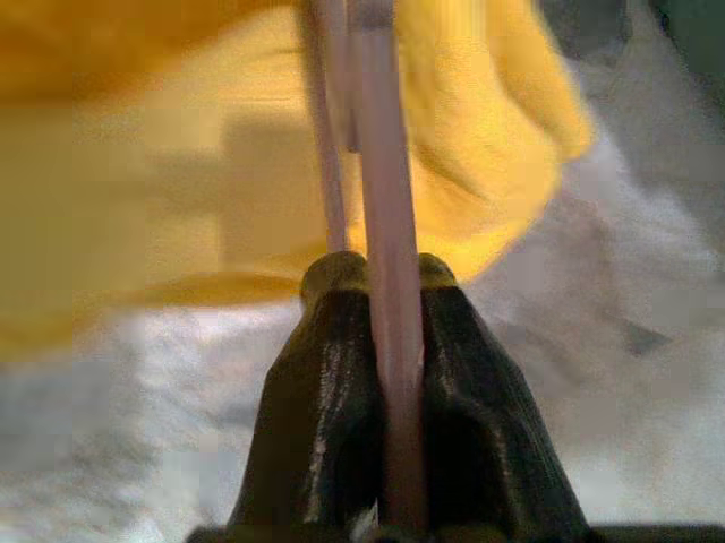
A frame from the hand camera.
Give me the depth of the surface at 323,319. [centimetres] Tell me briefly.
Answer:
Along the camera's viewing axis, the surface at 323,319 is 6.9 centimetres out.
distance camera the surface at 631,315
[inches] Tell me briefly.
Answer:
The range from the camera to the surface at 631,315 is 27.7 inches.
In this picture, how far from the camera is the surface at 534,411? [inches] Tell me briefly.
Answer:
The surface at 534,411 appears at a camera distance of 2.5 inches.
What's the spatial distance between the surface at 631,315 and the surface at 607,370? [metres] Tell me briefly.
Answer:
distance from the surface at 631,315 to the surface at 607,370 is roughly 0.096 metres
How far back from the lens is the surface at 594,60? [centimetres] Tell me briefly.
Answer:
The camera is separated from the surface at 594,60 by 91.1 centimetres.
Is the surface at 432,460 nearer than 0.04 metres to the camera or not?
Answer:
No
